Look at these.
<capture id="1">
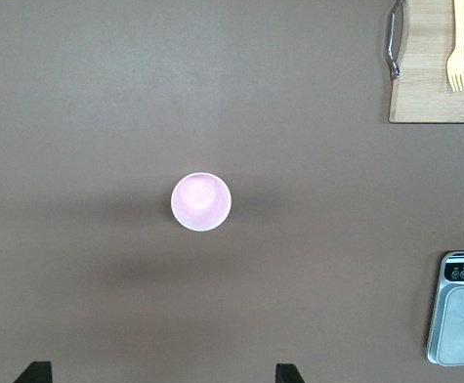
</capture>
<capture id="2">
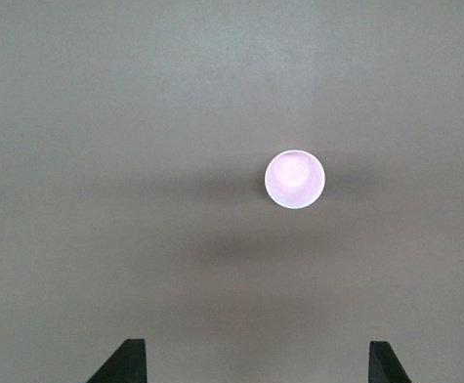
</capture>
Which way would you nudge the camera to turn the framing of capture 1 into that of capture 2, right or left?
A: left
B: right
A
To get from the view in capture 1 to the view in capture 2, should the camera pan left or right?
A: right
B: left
B
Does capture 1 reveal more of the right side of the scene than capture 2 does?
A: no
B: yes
B
